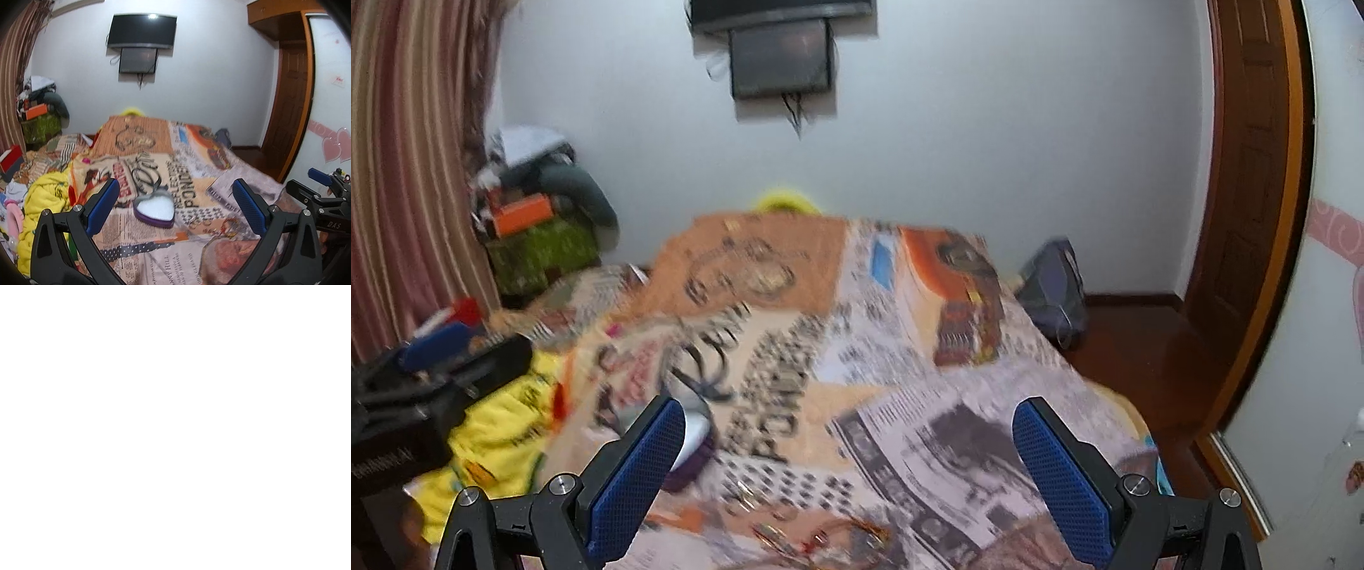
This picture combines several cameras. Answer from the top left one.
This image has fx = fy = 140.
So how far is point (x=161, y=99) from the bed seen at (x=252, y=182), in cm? 134.7 cm.
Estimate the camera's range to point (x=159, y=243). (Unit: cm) 21.5 cm.
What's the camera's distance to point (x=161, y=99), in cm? 151.7 cm.
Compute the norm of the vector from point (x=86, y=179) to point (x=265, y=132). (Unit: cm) 246.7 cm.
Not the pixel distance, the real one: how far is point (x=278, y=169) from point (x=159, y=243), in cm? 215.9 cm.
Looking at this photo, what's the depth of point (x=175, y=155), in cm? 64.6 cm.
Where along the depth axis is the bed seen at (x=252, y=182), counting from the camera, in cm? 41.1 cm.
